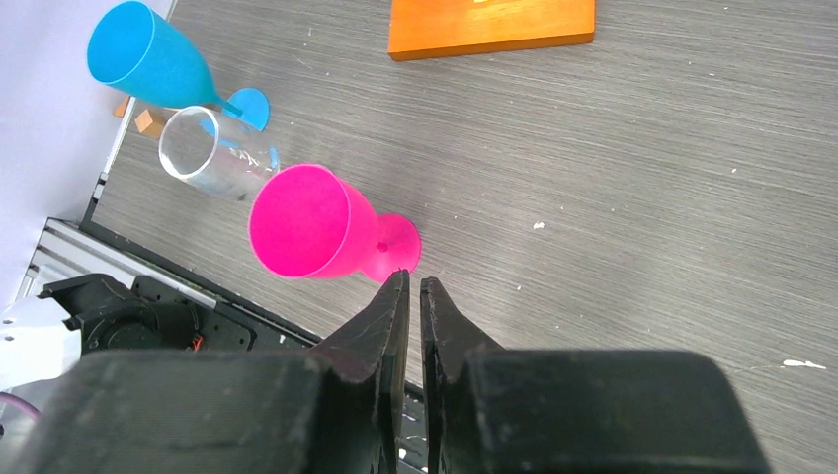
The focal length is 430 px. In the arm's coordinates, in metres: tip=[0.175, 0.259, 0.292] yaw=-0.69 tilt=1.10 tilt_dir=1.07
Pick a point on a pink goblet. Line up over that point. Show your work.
Pink goblet: pixel (301, 222)
Spot straight below the gripper: (516, 306)
Gap right in the image ≈ -0.154 m
Gap up in the image ≈ 0.064 m
Image right, in the arm's axes = (cos(yaw), sin(yaw)) = (cos(-0.69), sin(-0.69)) = (0.771, -0.637)
Image up, in the arm's axes = (-sin(yaw), cos(yaw)) = (0.637, 0.771)
Move = gap right * image right + gap up * image up = -0.154 * (0.771, -0.637) + 0.064 * (0.637, 0.771) = (-0.078, 0.147) m
New position = tip + move = (0.175, 0.259) + (-0.078, 0.147) = (0.097, 0.406) m
Length of the move = sqrt((-0.078)^2 + 0.147^2) = 0.166 m
Already lined up (within 0.02 m)? 0.166 >= 0.02, so no
